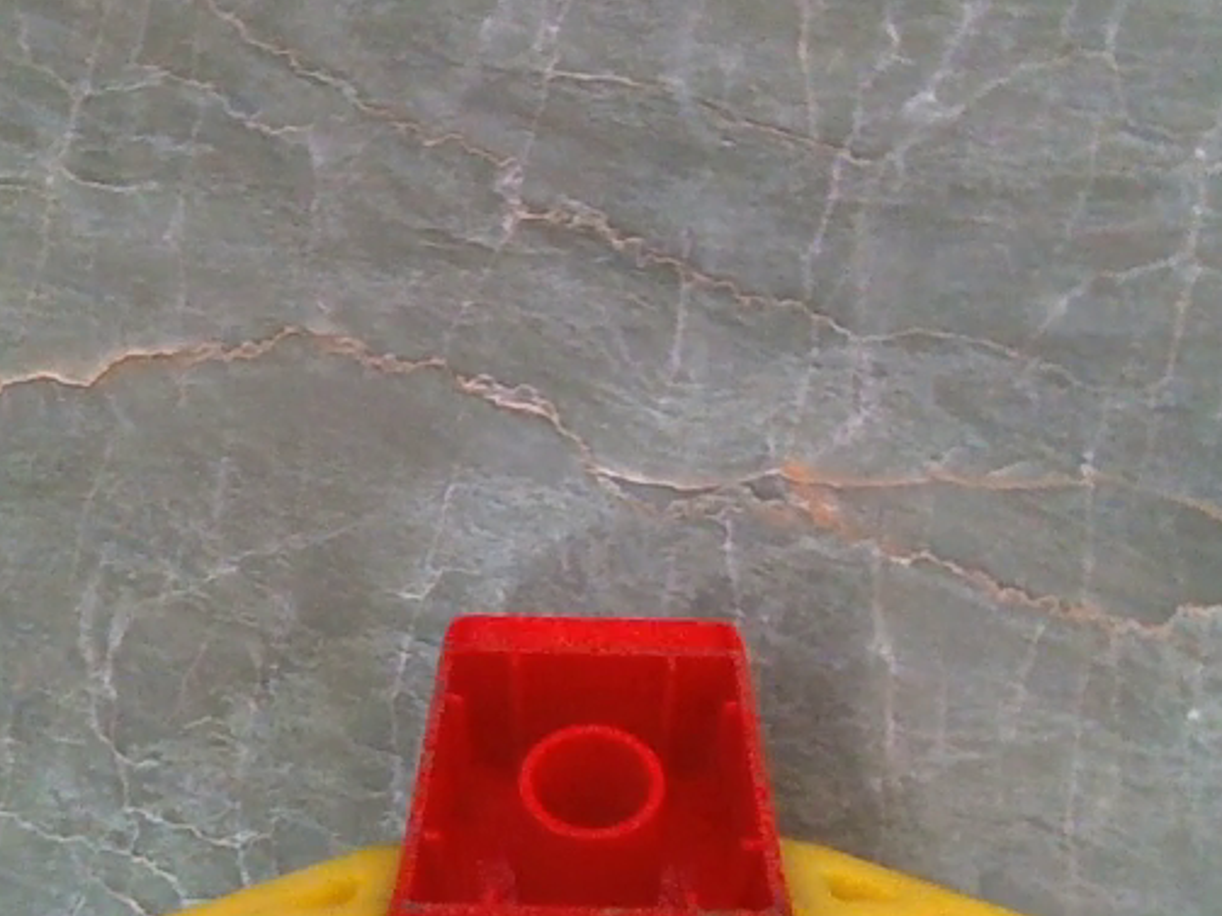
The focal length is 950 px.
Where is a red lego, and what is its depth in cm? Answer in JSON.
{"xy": [586, 807], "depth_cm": 9.5}
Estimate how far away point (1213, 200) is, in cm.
12.0
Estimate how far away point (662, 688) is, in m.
0.100
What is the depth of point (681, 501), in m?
0.126
